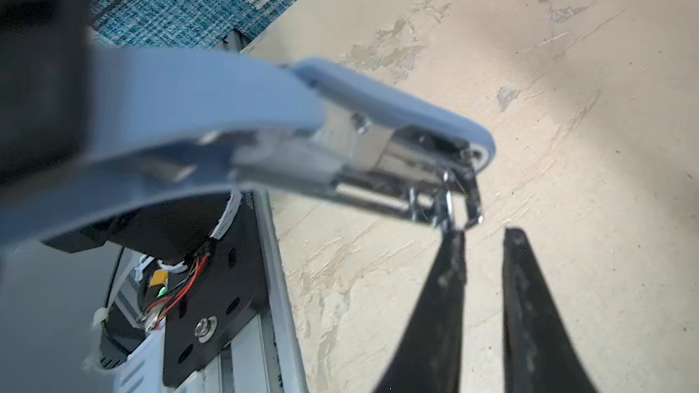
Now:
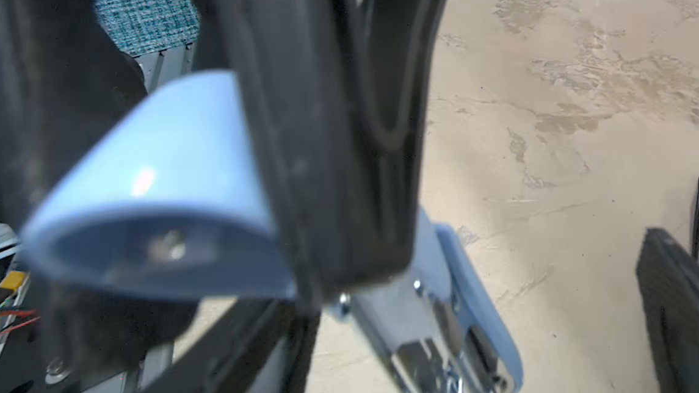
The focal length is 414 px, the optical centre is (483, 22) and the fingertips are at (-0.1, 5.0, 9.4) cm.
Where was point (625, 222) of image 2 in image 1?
[670, 11]
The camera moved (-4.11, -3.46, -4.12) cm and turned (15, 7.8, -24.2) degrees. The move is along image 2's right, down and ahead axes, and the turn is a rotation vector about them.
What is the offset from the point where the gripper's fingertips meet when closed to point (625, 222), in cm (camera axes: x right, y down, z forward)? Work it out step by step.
Same point in image 1: (670, 11)
Lens distortion: small
With the camera's turn undone = (670, 11) rotated by (-15, -7.8, 24.2) degrees = (580, 183)
Shift in x = 580 - 625 = -45 px
Pixels from centre = 580 - 483 = 97 px
Depth = (focal length × move right - pixels from centre × move ahead) / shift = (414 × (-4.11) - 97 × (-4.12)) / (-45) = (-1701.54 - (-399.64)) / (-45) = -1301.9 / (-45) = 28.9 cm
Right of the camera ≈ 9.9 cm
Down from the camera ≈ 13.1 cm
Offset = (right, down, depth) - fingertips = (9.9, 13.1, 28.9) - (-0.1, 5.0, 9.4) = (10.0, 8.1, 19.5) cm
Would the fingertips close on that exact spot? no
